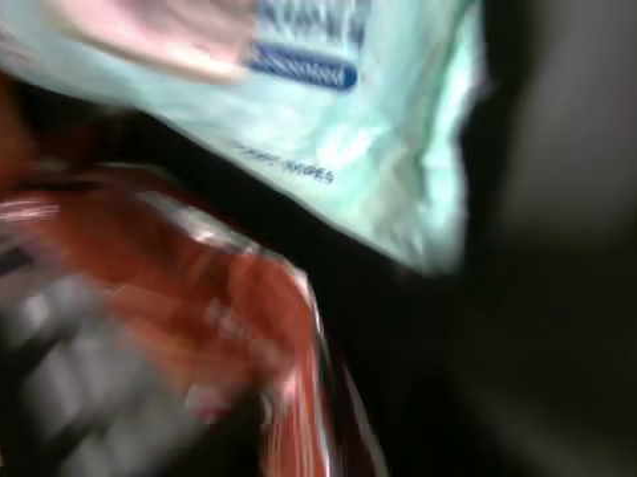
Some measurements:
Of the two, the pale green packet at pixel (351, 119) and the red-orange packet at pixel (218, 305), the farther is the red-orange packet.
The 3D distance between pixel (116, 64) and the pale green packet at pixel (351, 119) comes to forty-six millimetres.
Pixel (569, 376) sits one hundred eleven millimetres from the camera.
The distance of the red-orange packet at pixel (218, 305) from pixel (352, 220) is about forty-one millimetres.
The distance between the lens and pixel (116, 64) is eighty-two millimetres.
